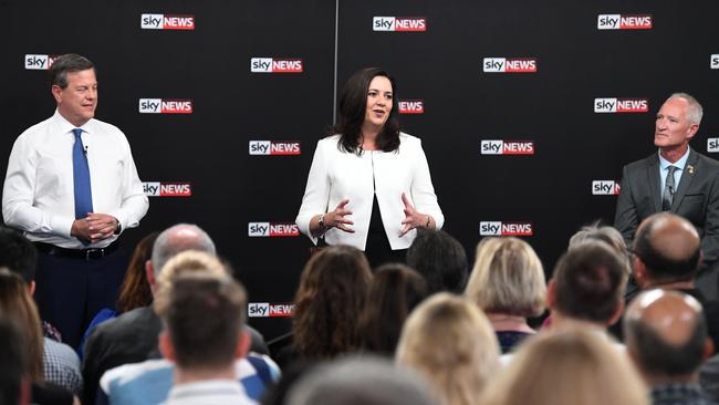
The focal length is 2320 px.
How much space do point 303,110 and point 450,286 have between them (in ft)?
19.4

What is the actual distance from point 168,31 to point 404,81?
1.58 meters

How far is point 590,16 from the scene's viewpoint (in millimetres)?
15414

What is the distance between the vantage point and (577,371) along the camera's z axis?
4.04 m

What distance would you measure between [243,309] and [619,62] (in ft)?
32.8

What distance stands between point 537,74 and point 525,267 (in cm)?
719

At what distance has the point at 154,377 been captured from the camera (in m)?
6.71

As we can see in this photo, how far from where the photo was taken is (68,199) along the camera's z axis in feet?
41.9

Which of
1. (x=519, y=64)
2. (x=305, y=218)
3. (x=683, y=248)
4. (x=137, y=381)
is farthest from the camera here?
(x=519, y=64)

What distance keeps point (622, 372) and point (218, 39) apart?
1113 centimetres

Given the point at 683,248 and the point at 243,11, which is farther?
the point at 243,11

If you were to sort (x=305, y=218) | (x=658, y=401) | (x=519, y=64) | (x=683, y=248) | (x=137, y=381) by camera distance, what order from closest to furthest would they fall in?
1. (x=658, y=401)
2. (x=137, y=381)
3. (x=683, y=248)
4. (x=305, y=218)
5. (x=519, y=64)

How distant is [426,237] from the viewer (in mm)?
9531

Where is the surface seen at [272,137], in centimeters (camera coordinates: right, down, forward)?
(-57, -42, 1514)

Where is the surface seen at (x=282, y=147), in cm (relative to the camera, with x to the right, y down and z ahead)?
(-50, -36, 1516)

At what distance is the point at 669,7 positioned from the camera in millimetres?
15398

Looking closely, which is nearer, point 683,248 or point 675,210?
point 683,248

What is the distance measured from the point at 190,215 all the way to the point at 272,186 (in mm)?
569

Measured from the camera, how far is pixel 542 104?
1540 cm

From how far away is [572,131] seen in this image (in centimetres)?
1543

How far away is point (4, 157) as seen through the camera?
14.8 metres

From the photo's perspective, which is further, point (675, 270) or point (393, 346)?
point (675, 270)

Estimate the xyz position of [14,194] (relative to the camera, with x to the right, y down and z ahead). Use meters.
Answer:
(-1.89, -0.05, 12.74)
